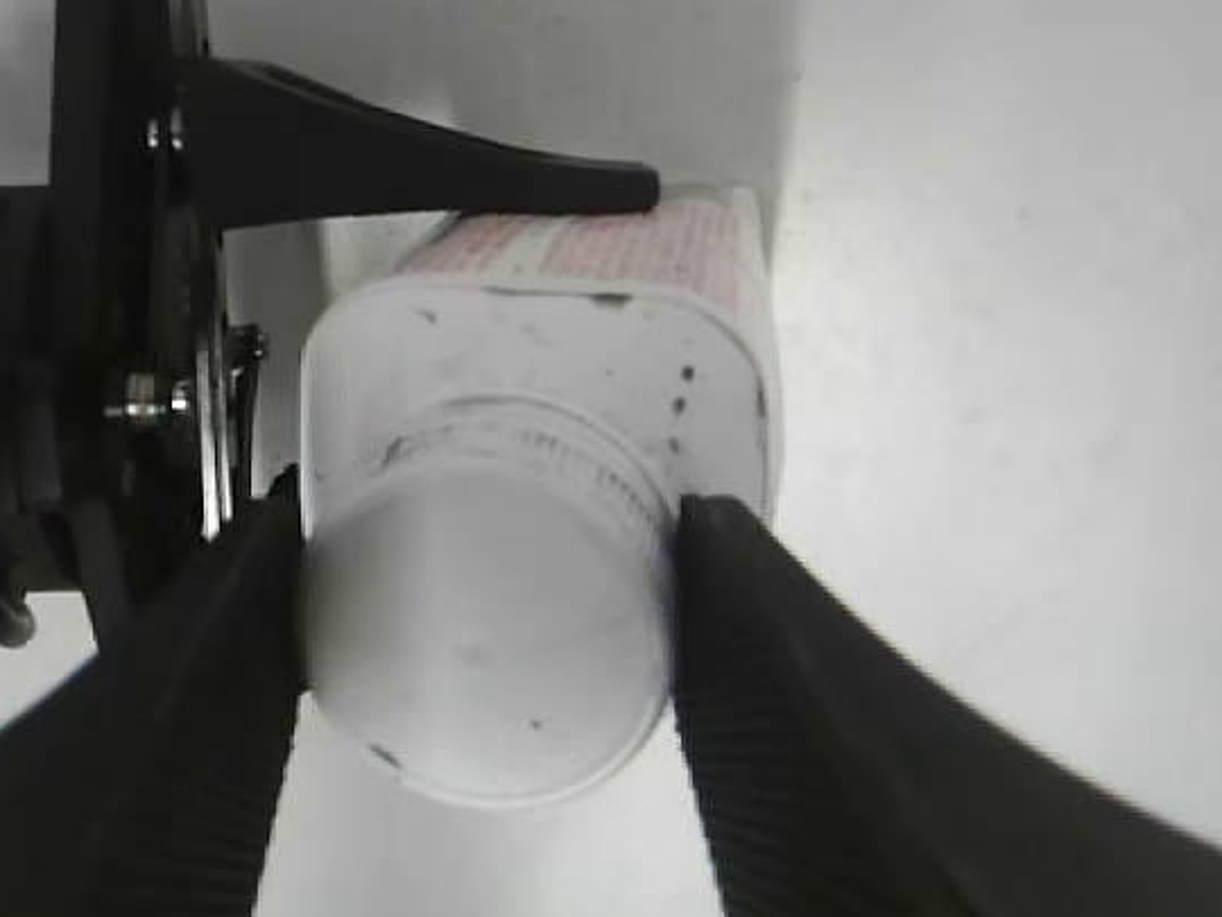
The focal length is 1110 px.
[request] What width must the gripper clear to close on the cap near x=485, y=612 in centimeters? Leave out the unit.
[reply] 3.5
